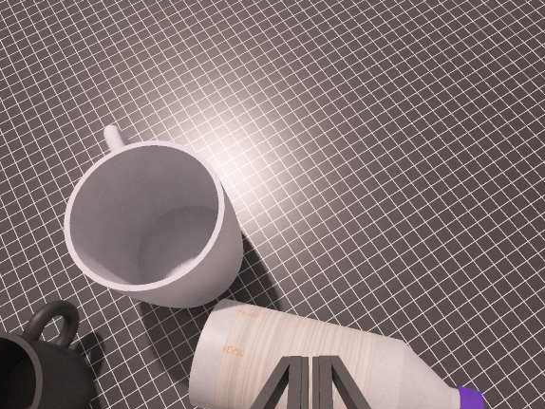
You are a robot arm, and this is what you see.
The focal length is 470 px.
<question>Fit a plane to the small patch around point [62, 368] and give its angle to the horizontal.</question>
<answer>88°</answer>
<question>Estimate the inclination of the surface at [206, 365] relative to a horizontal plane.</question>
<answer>15°</answer>
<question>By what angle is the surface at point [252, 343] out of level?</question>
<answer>15°</answer>
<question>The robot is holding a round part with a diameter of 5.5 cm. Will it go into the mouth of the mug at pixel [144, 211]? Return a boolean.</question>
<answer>true</answer>
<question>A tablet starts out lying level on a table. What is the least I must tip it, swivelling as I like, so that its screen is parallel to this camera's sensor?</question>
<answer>23°</answer>
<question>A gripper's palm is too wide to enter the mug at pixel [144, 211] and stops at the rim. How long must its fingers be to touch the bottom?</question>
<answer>8.7 cm</answer>
